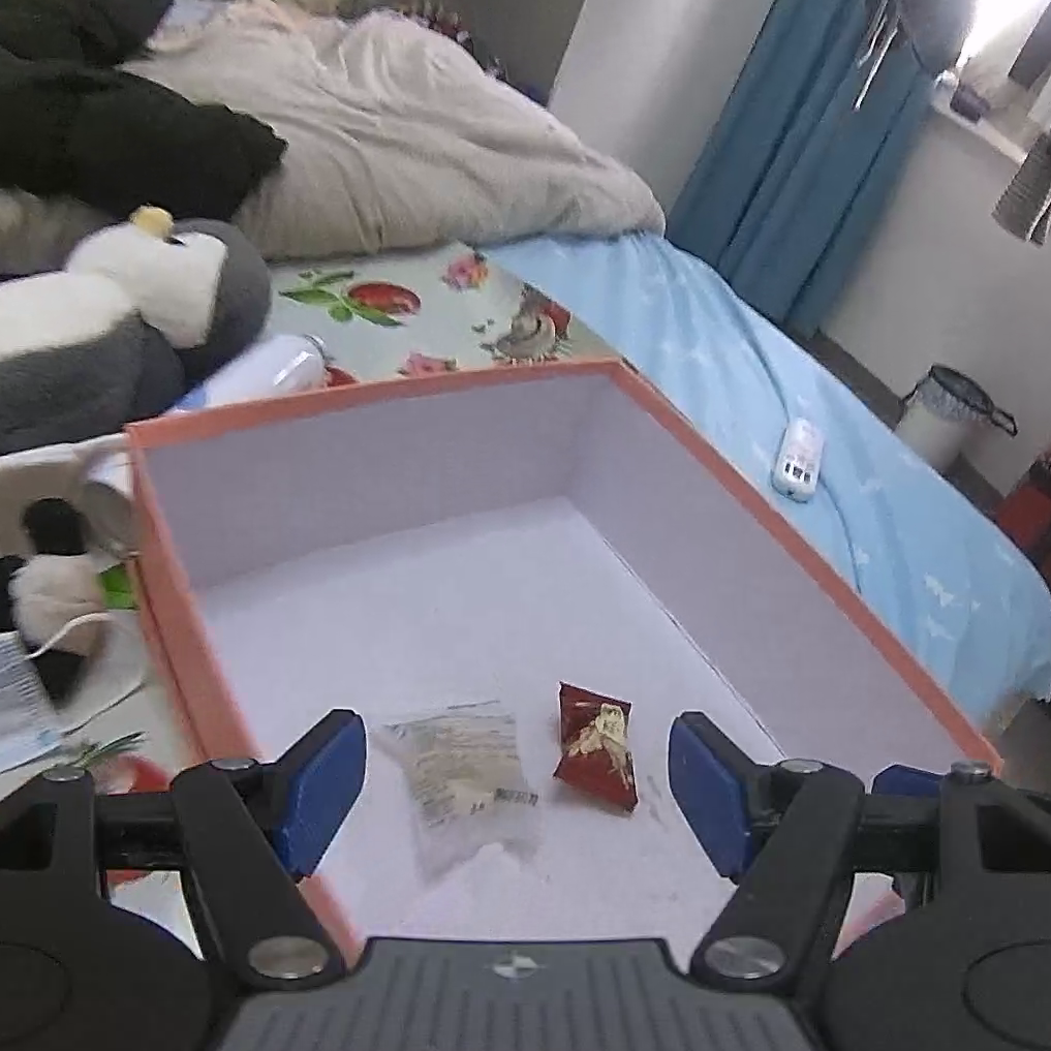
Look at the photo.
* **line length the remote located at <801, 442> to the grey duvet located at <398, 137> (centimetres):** 56.3
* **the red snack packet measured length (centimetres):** 5.9
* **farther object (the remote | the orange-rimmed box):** remote
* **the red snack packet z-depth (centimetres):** 37.9
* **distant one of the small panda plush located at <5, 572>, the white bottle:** white bottle
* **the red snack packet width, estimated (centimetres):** 3.7
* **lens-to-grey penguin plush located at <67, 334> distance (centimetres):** 37.2
